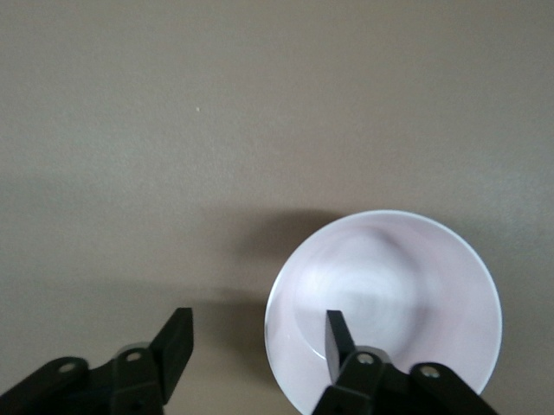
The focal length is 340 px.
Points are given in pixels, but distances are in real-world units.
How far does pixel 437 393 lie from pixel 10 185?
24.7cm

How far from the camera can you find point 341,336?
13.1cm

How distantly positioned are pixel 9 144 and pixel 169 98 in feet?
0.334

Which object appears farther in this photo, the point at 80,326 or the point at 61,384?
the point at 80,326

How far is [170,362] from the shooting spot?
0.417ft

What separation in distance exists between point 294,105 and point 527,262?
7.08 inches

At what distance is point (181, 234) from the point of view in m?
0.208

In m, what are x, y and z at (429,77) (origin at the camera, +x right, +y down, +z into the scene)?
(0.094, -0.084, 0.208)

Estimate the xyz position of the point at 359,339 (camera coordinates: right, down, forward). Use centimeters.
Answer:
(5.1, 8.1, 21.2)

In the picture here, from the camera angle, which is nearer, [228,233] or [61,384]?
[61,384]

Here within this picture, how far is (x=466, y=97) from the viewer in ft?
0.686

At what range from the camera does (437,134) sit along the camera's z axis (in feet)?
0.688

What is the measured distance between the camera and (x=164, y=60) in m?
0.204

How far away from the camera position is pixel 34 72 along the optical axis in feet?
0.665

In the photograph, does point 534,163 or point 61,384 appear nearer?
point 61,384

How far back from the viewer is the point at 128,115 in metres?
0.205

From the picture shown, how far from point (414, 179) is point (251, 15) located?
143mm

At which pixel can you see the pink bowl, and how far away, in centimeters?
[389, 293], 21.1 centimeters
